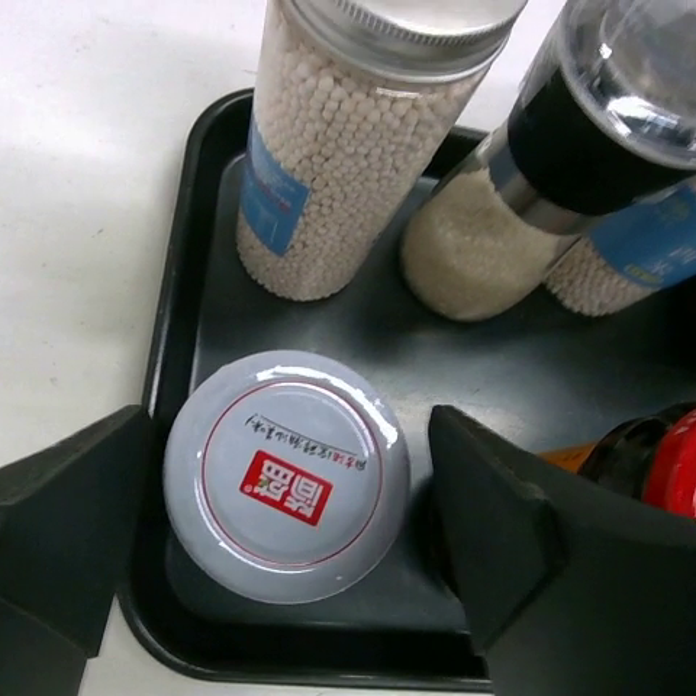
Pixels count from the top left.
<question>the white-capped jar, width
In m, please.</question>
<answer>0.061</answer>
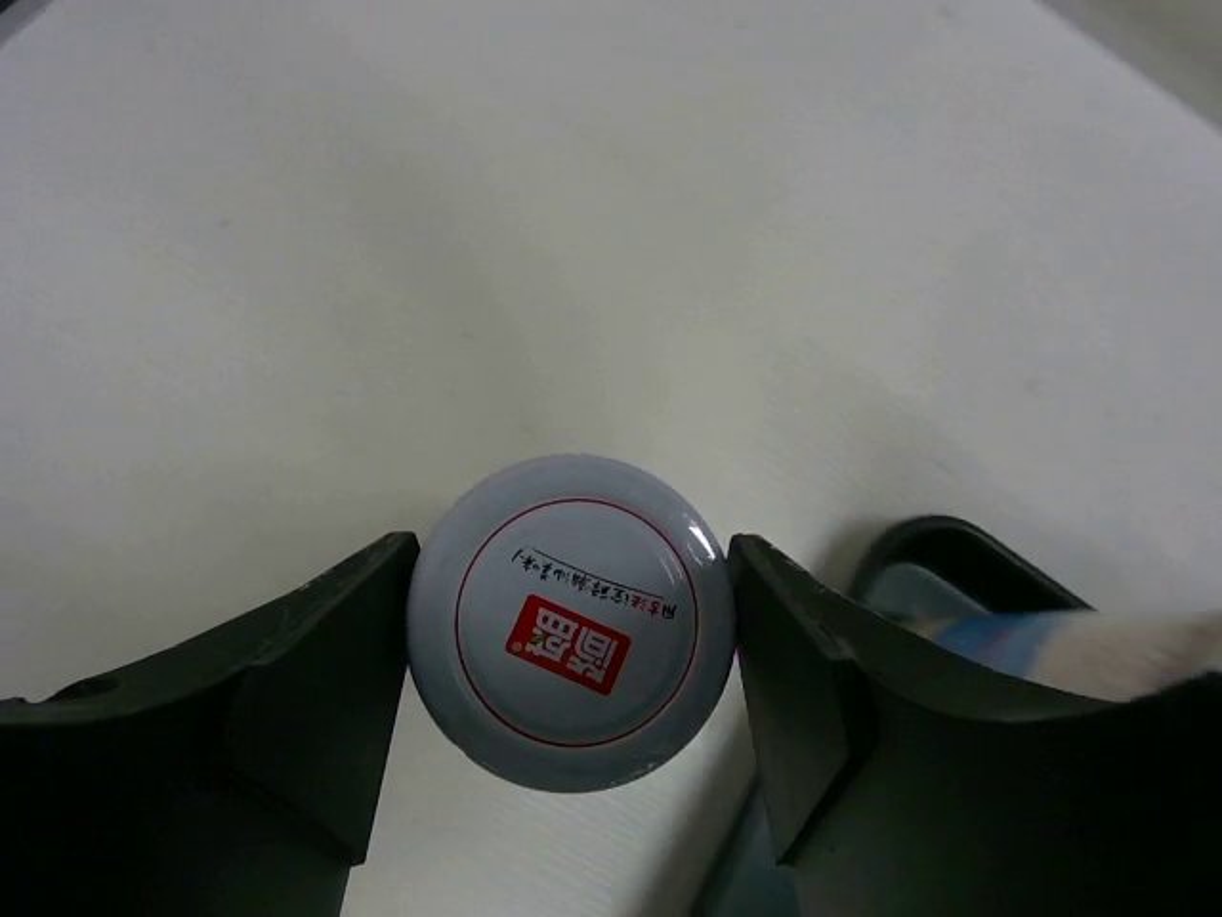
<question>the white-capped bottle, width
In m, please.</question>
<answer>0.056</answer>
